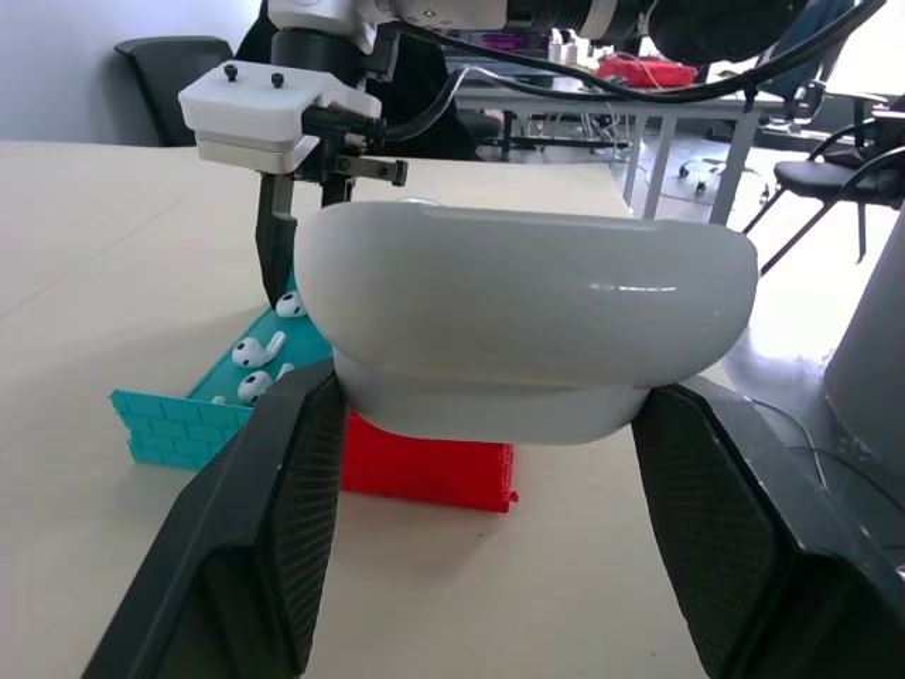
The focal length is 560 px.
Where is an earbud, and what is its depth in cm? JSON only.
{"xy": [249, 354], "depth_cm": 27.4}
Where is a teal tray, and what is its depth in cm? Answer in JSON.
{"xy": [174, 432], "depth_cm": 20.6}
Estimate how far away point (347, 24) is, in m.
0.248
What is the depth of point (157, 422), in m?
0.206
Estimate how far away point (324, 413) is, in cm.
8.1
